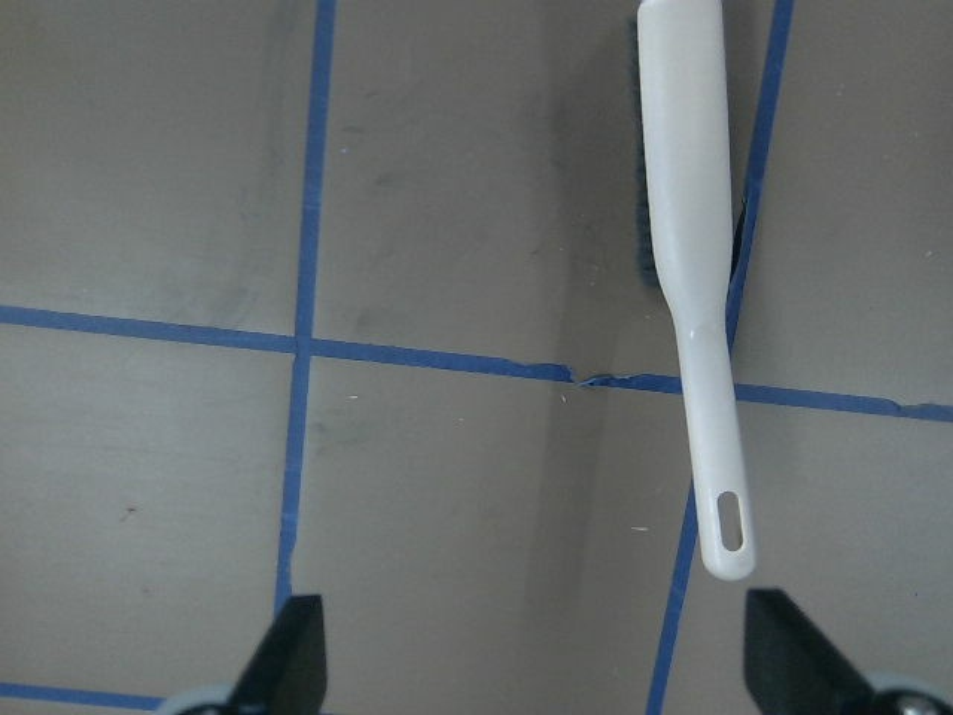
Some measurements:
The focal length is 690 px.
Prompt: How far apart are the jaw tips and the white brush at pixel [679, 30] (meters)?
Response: The white brush at pixel [679, 30] is 0.264 m away.

